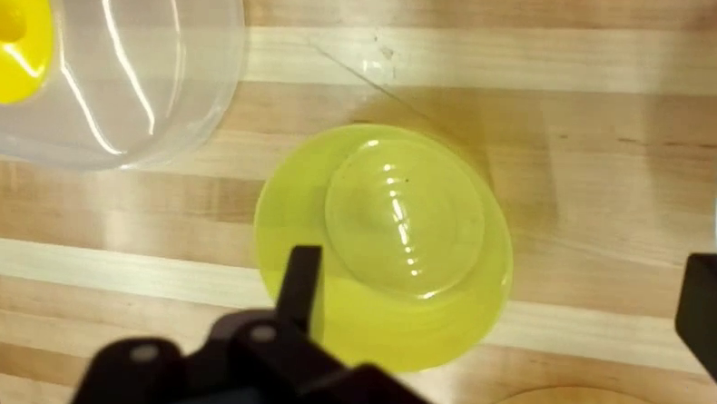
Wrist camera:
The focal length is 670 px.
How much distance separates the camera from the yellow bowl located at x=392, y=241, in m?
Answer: Roughly 0.339 m.
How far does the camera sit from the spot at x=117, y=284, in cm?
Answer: Roughly 41.5 cm.
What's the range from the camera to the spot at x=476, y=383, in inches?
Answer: Roughly 13.9 in.
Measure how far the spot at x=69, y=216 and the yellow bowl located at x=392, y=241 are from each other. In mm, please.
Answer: Roughly 204 mm.
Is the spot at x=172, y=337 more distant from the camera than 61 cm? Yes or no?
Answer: No.
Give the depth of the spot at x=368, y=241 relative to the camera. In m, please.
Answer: Roughly 0.341 m.
